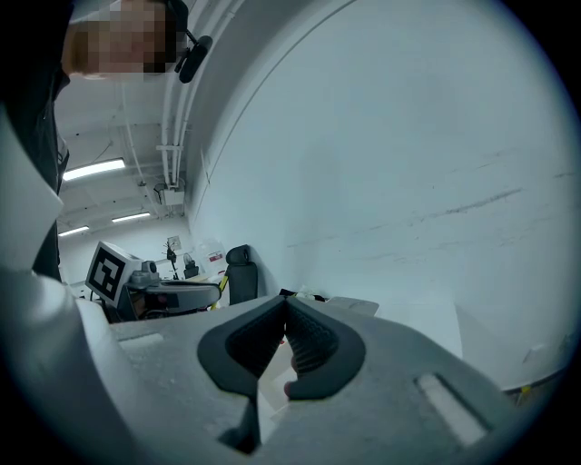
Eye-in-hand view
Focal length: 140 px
- range delta the point at 190,256 minus the point at 239,193: 2913mm.
- range delta the point at 349,234 minus the point at 359,310: 123mm.
- range delta the point at 305,176 minus the point at 410,200: 255mm.
- the point at 241,195 depth (from camera): 1011mm.
